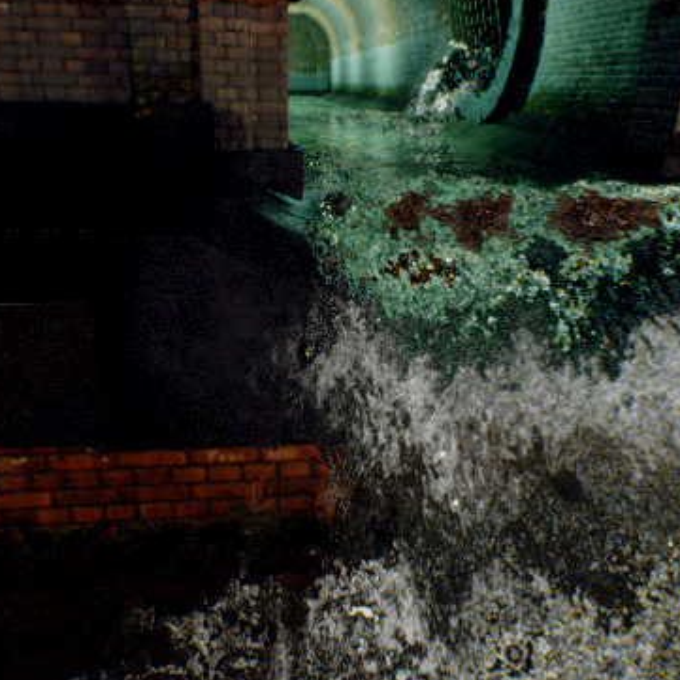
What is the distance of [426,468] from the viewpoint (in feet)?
10.2

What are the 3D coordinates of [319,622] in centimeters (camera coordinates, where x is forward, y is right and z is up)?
(345, -11, -152)

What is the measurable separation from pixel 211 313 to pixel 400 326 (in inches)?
32.4

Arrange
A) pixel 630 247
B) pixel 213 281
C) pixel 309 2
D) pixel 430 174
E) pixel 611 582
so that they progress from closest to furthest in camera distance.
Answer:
pixel 213 281 → pixel 611 582 → pixel 630 247 → pixel 430 174 → pixel 309 2

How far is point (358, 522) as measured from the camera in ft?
10.5

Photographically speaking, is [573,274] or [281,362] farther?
[573,274]

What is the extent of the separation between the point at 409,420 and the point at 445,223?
8.40ft

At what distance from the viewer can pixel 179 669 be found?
11.4ft

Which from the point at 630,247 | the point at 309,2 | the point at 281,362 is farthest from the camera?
the point at 309,2

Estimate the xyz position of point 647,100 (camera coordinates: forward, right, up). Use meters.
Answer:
(5.20, 2.73, 2.14)

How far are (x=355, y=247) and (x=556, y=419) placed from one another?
4.87 feet

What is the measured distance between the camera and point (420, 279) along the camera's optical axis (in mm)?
3110

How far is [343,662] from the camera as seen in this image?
359 centimetres

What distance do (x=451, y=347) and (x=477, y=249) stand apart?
1679 mm

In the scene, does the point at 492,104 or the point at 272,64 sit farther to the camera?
the point at 492,104

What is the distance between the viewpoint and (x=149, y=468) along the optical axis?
9.60 ft

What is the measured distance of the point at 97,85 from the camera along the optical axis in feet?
13.8

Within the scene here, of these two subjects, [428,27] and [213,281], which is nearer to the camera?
[213,281]

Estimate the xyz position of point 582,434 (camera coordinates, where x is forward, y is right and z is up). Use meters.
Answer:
(3.40, 1.34, -0.50)

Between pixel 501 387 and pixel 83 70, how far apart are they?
358 centimetres

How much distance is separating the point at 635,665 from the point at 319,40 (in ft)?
123

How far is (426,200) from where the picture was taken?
233 inches

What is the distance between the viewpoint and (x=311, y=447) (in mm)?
2991
